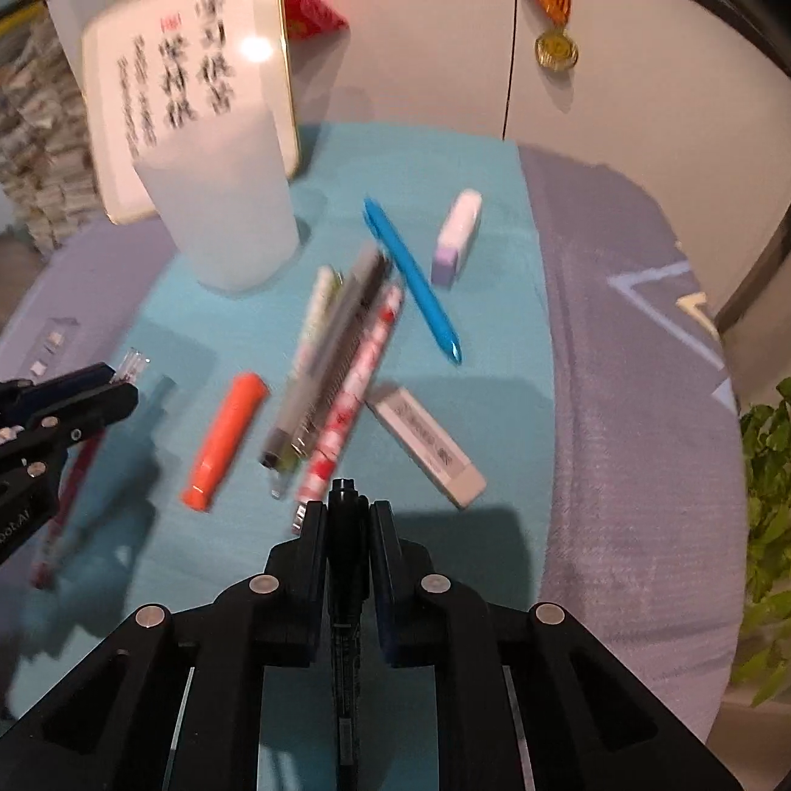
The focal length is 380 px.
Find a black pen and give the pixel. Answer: <347, 578>
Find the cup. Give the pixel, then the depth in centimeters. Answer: <223, 213>, 15.6 centimetres
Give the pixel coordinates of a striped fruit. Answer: This image doesn't seem to have a striped fruit in it.
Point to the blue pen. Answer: <414, 286>
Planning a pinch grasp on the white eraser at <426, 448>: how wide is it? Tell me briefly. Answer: roughly 1.8 centimetres
